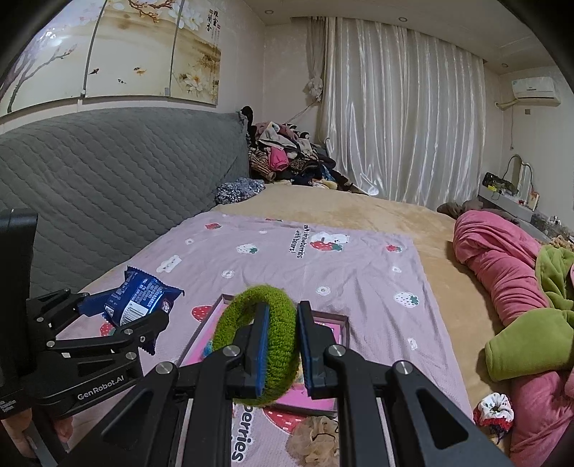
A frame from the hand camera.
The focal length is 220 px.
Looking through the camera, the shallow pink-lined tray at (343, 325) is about 46 centimetres away.
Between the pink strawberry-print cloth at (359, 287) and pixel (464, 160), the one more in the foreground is the pink strawberry-print cloth at (359, 287).
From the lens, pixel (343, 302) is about 53 centimetres away.
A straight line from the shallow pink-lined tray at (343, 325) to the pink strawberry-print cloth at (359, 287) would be 14 centimetres long.
